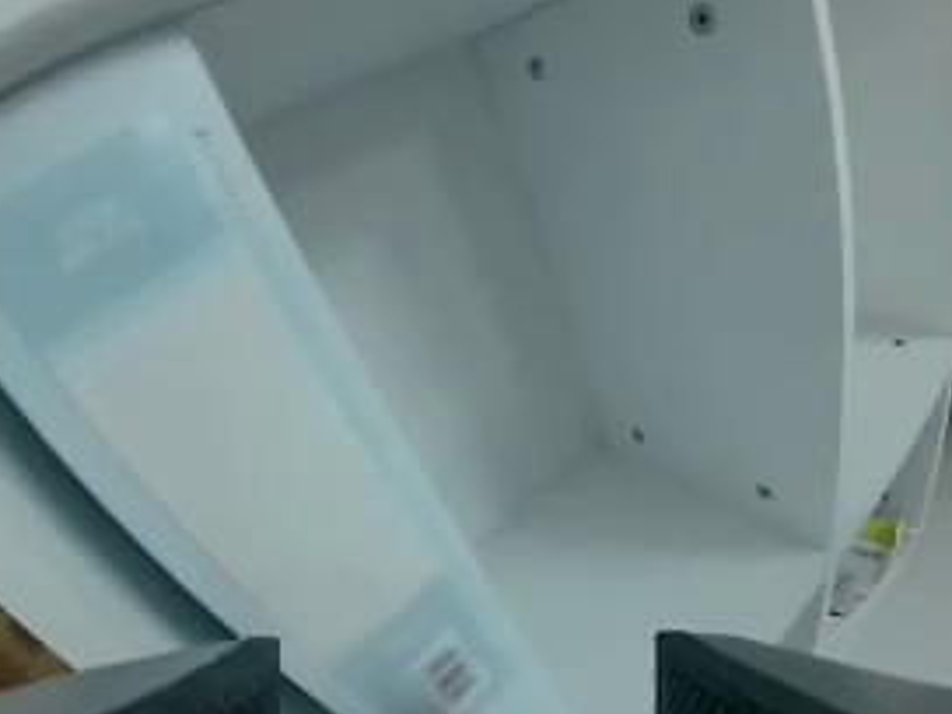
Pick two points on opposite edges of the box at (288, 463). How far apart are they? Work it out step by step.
Real size ~ 5.5 cm
Endpoints: (142, 545), (386, 409)
Size in the image = sqrt((386 - 142)**2 + (545 - 409)**2) = 279 px
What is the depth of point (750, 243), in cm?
25.9
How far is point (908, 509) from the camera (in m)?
0.564
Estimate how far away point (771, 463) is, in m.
0.336
